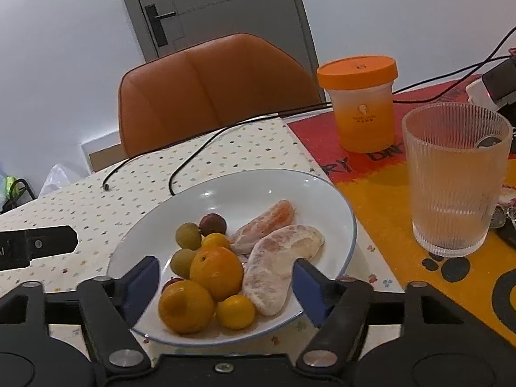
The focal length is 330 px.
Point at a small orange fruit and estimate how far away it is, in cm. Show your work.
Pixel: (235, 312)
Edges: (219, 322), (252, 304)
Size in the image = sqrt((252 - 219)**2 + (322 - 304)**2) = 38 px
Real size ~ 2.5 cm
Distance = focal length * real size / size in the image = 330 * 2.5 / 38 = 21.7 cm
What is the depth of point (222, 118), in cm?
76.7
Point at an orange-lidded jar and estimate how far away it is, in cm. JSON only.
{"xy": [358, 85], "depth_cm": 33.4}
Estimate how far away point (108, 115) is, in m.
1.71
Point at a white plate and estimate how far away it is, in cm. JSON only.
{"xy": [240, 196], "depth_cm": 33.5}
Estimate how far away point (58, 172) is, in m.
1.64
